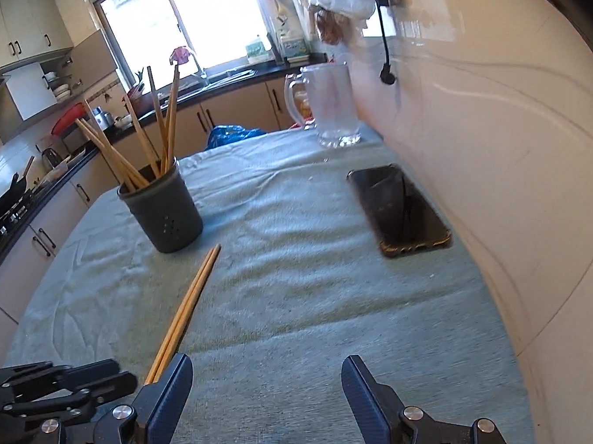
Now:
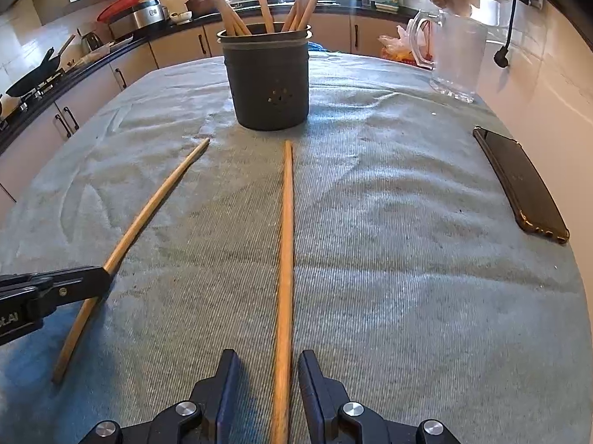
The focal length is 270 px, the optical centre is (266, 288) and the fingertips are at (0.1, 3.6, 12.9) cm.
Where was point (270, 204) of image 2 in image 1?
[171, 315]
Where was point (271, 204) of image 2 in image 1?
[172, 315]
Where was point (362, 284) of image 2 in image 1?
[225, 357]
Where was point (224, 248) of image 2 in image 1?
[148, 350]
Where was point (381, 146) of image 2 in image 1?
[252, 238]
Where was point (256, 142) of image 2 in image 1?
[166, 264]
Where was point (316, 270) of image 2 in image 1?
[197, 354]
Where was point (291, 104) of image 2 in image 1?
[183, 228]
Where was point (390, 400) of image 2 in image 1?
[245, 429]
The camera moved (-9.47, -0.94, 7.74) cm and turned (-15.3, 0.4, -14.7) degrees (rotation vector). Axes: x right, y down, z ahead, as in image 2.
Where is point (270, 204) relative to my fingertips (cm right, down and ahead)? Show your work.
In image 1: (171, 315)
Lens distortion: too large to triangulate
Depth ≈ 17.7 cm
Right of the camera ≈ 0.3 cm
Down from the camera ≈ -5.7 cm
From the fingertips = (right, down, depth) − fingertips = (0.3, -5.7, 17.7) − (0.1, 3.6, 12.9) = (0.2, -9.3, 4.8) cm
If I closed now, would that point be between the fingertips? no
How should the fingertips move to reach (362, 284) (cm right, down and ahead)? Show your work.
In image 1: (225, 357)
Lens distortion: small
With the camera's turn undone = (225, 357) rotated by (15.3, -0.4, 14.7) degrees = (217, 272)
Parallax in x = 217 − 362 = -145 px
Pixels from centre = 217 − 266 = -49 px
Depth = (focal length × move right − pixels from centre × move ahead) ÷ parallax = (270 × (-9.47) − (-49) × 7.74) ÷ (-145) = (-2556.9 − (-379.26)) ÷ (-145) = -2177.64 ÷ (-145) = 15.0 cm
Right of the camera ≈ 5.6 cm
Down from the camera ≈ -0.2 cm
From the fingertips = (right, down, depth) − fingertips = (5.6, -0.2, 15.0) − (0.1, 3.6, 12.9) = (5.5, -3.8, 2.1) cm
If I closed now, would that point be between the fingertips? no
